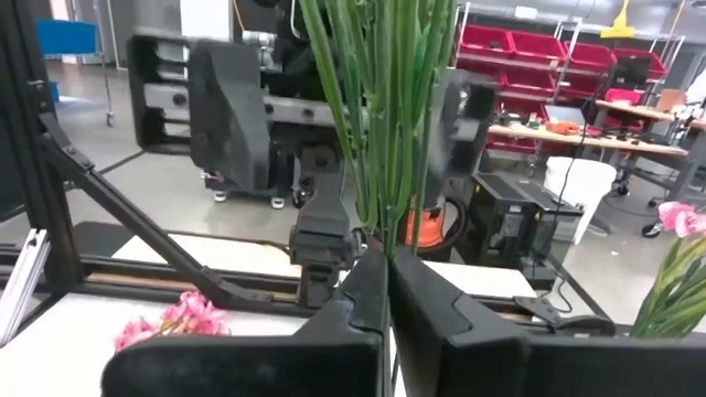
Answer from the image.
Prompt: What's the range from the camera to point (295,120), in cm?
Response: 18.2 cm

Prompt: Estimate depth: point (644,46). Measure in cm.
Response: 401.7 cm

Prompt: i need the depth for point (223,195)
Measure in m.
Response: 2.718 m

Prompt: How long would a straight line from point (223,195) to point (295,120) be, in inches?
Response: 107.0 in

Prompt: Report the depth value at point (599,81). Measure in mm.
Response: 3602 mm

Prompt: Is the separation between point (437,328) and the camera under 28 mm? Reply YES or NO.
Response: NO

